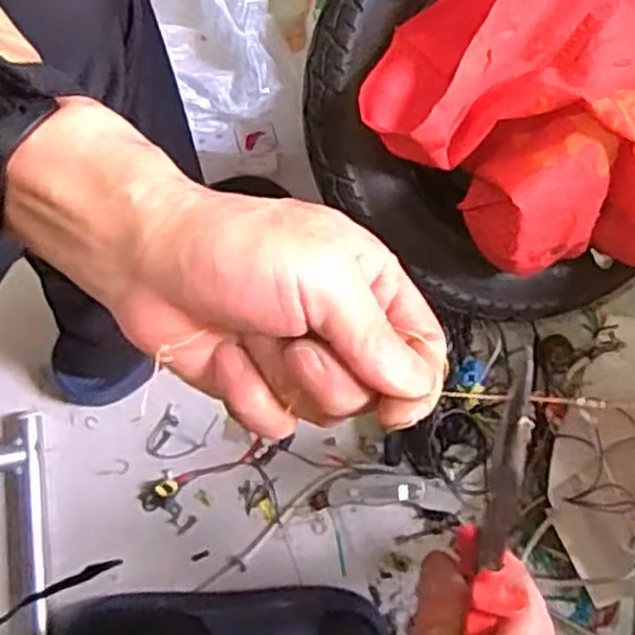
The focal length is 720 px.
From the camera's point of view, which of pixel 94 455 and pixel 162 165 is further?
pixel 94 455

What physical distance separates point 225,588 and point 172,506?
86 mm

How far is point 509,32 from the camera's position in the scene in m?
0.499

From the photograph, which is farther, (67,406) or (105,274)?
(67,406)

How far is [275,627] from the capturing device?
678 mm

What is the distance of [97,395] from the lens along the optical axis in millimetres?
744

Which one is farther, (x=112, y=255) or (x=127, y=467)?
(x=127, y=467)

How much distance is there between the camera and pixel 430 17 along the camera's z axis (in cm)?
53.6

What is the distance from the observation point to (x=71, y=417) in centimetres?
76.7

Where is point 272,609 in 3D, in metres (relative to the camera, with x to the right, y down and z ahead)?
(-0.033, 0.236, 0.697)

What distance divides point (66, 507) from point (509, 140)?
532mm

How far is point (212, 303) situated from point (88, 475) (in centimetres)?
55.1

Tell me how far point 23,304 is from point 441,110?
497 millimetres

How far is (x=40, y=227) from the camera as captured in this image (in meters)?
0.288

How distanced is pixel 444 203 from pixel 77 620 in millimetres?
490

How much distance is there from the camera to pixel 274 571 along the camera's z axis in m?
0.736

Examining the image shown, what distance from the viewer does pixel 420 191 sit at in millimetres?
603

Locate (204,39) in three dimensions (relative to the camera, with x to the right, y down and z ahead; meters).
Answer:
(-0.102, -0.251, 0.628)

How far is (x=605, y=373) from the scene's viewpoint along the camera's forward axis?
27.42 inches

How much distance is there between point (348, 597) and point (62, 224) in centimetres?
51.9

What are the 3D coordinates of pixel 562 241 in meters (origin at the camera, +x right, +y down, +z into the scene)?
(0.189, -0.059, 0.543)
